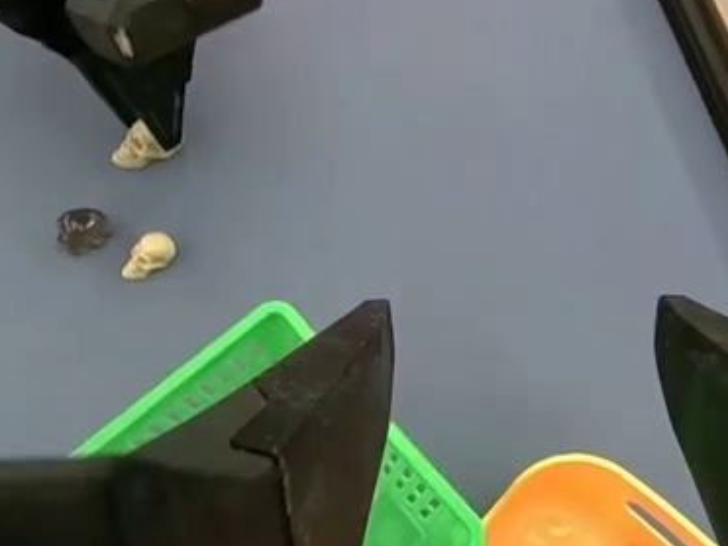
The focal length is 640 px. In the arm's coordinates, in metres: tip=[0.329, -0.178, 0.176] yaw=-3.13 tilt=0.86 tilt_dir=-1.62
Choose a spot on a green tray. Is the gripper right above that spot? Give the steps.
Green tray: at (422, 535)
Where the gripper would land: (455, 474)
Error right in the image ≈ -0.012 m
Error up in the image ≈ -0.023 m
Image right, in the arm's axes = (cos(yaw), sin(yaw)) = (cos(-3.13), sin(-3.13)) = (-1.000, -0.012)
Image up, in the arm's axes = (-sin(yaw), cos(yaw)) = (0.012, -1.000)
Move = error right × image right + error up × image up = -0.012 × (-1.000, -0.012) + (-0.023) × (0.012, -1.000) = (0.012, 0.023) m
Target = tip + move = (0.329, -0.178) + (0.012, 0.023) = (0.341, -0.155) m
Distance to move = √(0.012² + 0.023²) = 0.026 m
Lined up (within 0.02 m)? 0.026 ≥ 0.02, so no
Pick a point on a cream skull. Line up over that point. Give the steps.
Cream skull: at (154, 252)
Where the gripper would land: (455, 474)
Error right in the image ≈ -0.135 m
Error up in the image ≈ 0.088 m
Image right, in the arm's axes = (cos(yaw), sin(yaw)) = (cos(-3.13), sin(-3.13)) = (-1.000, -0.012)
Image up, in the arm's axes = (-sin(yaw), cos(yaw)) = (0.012, -1.000)
Move = error right × image right + error up × image up = -0.135 × (-1.000, -0.012) + 0.088 × (0.012, -1.000) = (0.136, -0.086) m
Target = tip + move = (0.329, -0.178) + (0.136, -0.086) = (0.465, -0.264) m
Distance to move = √(0.136² + (-0.086)²) = 0.161 m
Lined up to begin with (within 0.02 m)? 0.161 ≥ 0.02, so no
